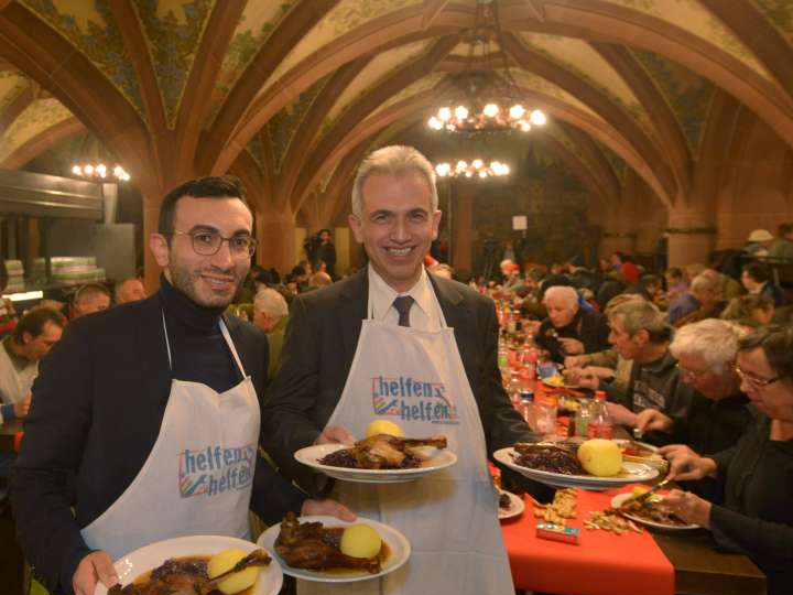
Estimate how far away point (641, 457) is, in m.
2.199
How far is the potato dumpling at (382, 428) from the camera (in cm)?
170.8
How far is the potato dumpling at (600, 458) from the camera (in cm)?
182.9
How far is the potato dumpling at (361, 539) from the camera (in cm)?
154.8
